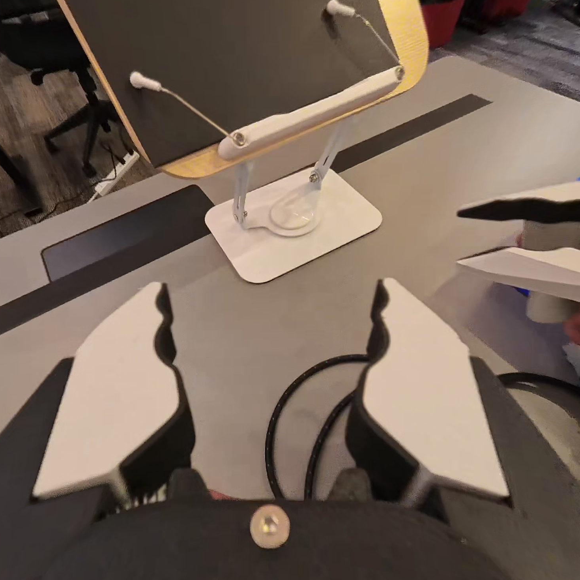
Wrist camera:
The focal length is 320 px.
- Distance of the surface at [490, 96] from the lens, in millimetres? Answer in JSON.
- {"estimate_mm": 674}
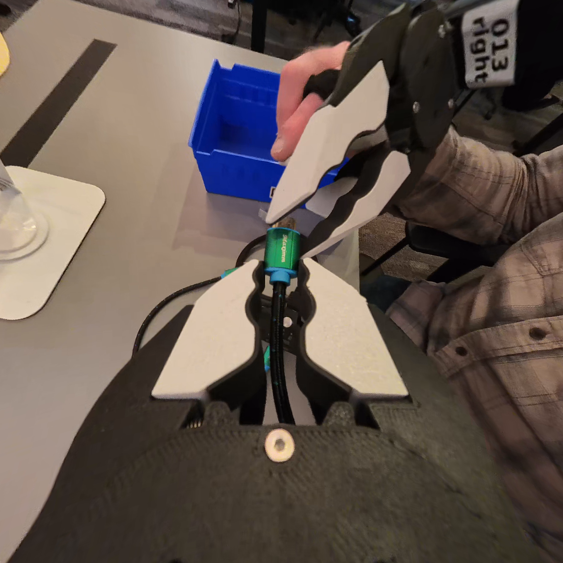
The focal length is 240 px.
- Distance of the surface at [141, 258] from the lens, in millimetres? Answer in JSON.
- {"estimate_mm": 362}
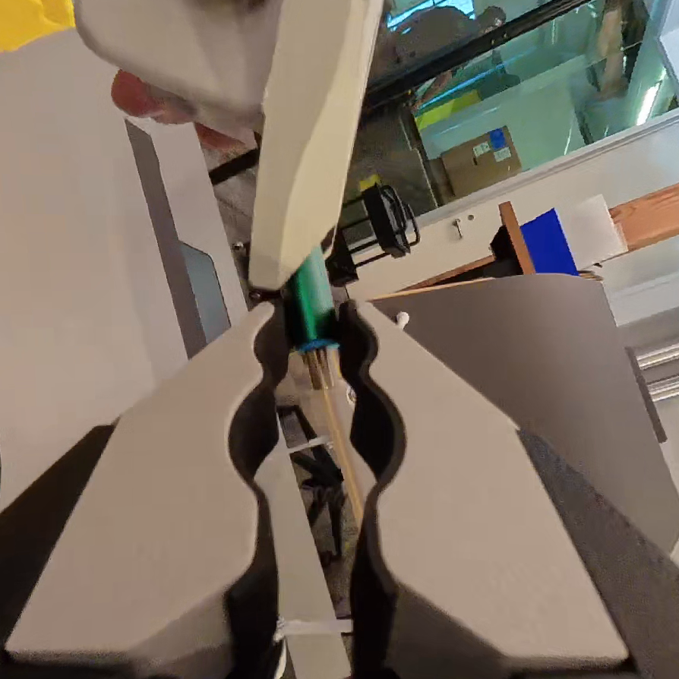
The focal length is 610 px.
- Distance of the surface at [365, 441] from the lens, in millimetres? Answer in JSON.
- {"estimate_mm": 106}
